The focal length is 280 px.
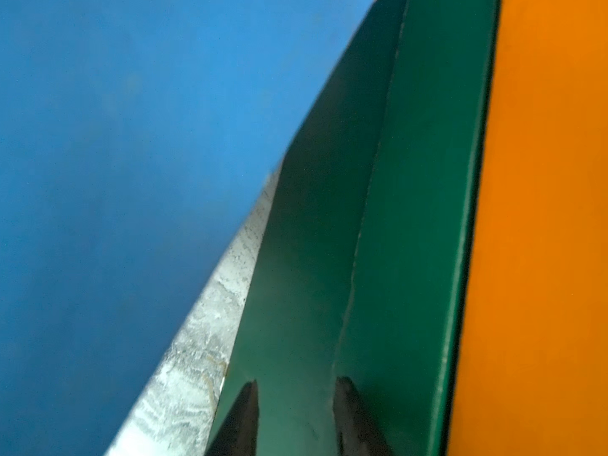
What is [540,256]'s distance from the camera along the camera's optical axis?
0.07 meters

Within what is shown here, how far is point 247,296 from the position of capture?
16.7cm

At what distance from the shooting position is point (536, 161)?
72 mm

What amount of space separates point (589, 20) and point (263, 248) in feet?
0.49

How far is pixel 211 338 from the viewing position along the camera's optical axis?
0.513 feet

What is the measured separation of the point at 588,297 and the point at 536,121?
41 millimetres

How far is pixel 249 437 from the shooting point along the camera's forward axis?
0.07 m

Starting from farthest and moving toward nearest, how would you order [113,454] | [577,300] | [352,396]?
[113,454] > [352,396] > [577,300]

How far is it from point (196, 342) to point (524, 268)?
0.15m

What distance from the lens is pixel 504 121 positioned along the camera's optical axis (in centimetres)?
7.8

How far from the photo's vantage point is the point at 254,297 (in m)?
0.16

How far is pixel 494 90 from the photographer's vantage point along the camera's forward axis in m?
0.08

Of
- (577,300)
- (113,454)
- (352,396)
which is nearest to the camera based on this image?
(577,300)

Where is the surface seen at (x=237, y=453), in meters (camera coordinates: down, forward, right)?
(0.048, 0.064, -0.015)

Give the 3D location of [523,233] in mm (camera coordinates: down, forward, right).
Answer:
(1, 70, 53)

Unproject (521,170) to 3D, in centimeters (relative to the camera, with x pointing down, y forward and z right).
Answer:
(-1.3, 7.3, 5.5)

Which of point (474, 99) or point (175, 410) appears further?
point (175, 410)

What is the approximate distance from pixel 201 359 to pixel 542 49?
0.592ft

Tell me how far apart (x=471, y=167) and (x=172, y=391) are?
162 mm

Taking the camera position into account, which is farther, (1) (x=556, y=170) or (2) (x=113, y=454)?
(2) (x=113, y=454)

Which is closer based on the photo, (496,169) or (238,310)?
(496,169)

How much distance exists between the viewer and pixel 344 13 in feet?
0.17

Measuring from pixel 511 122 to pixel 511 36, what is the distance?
0.03 m
